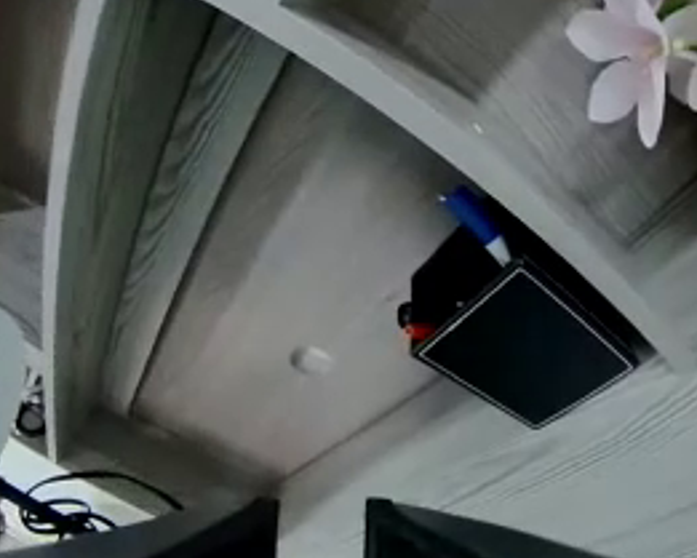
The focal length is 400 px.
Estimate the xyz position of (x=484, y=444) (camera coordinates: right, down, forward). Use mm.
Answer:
(113, 134, 306)

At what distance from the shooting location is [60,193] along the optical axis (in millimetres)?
187

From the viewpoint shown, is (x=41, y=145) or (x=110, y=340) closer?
(x=41, y=145)

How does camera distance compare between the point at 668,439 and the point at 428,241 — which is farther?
the point at 428,241

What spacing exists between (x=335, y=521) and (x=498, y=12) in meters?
0.51

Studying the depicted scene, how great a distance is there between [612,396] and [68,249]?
0.36m

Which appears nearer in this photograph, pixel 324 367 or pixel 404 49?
pixel 404 49

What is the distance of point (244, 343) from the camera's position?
455 mm

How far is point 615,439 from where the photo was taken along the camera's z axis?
0.21 meters

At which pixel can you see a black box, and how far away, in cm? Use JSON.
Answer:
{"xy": [524, 337], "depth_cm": 22.0}

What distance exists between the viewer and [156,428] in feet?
1.97

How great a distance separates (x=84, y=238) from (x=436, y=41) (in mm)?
263

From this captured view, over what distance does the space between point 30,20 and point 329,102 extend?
0.27 m

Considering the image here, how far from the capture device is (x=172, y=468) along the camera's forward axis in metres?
0.57

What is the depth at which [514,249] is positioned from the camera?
9.55 inches

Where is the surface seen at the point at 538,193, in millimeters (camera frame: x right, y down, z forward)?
(78, -36, 159)

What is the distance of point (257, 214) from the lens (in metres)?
0.35

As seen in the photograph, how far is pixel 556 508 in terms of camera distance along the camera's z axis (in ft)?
0.70
